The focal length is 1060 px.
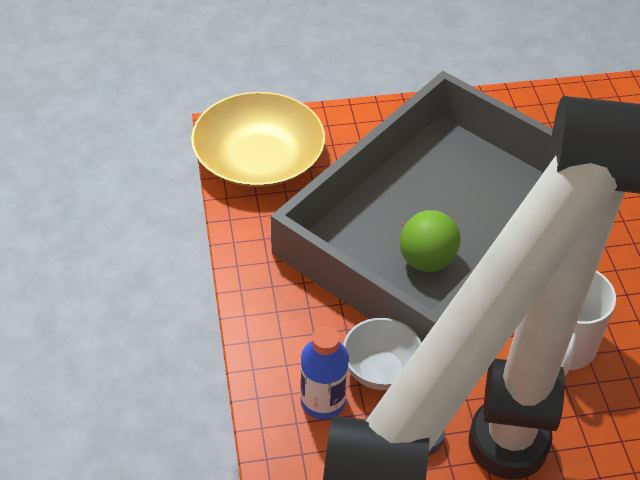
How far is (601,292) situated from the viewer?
51.04 inches

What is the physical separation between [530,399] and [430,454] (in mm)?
168

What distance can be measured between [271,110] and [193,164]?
40.41 inches

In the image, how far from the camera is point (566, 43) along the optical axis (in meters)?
2.907

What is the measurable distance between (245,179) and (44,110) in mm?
1349

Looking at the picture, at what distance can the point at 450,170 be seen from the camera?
5.005 ft

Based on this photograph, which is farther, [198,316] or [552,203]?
[198,316]

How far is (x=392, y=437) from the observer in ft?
2.634

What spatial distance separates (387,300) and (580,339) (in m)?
0.234

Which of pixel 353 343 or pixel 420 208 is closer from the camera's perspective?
pixel 353 343

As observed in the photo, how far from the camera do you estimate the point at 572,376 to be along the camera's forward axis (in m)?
1.303

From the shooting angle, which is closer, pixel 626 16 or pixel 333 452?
pixel 333 452

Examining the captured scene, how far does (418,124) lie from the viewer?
5.106 feet

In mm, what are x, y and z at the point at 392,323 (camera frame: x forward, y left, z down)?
(1303, -89, 103)

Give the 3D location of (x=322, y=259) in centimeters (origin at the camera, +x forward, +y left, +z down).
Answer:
(134.3, -0.3, 2.5)

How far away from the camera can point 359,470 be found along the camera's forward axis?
793mm

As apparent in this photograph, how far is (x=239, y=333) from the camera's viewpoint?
1.334 metres

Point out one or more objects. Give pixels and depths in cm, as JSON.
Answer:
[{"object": "bowl", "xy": [258, 138], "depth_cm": 155.9}]
